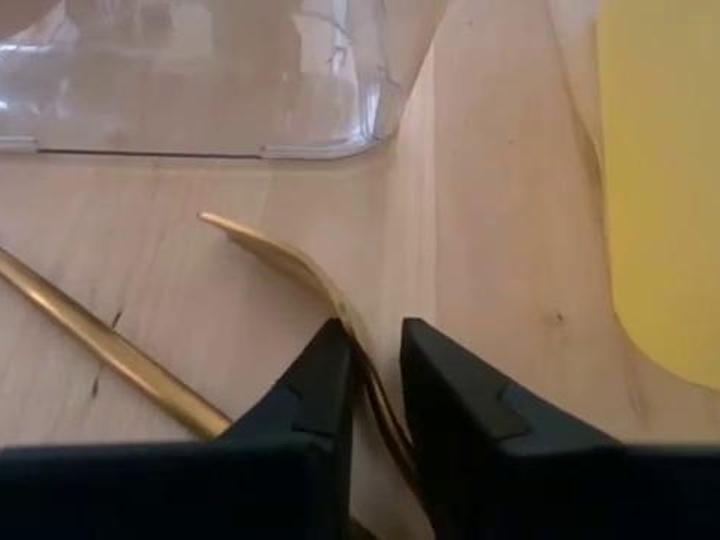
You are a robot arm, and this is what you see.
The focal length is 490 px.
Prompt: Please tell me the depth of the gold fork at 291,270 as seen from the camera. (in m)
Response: approx. 0.115 m

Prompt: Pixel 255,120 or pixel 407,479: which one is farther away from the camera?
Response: pixel 255,120

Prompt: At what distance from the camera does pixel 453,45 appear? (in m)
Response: approx. 0.170 m

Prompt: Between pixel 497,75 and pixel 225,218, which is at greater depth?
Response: pixel 497,75

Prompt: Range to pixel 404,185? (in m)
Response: approx. 0.134 m

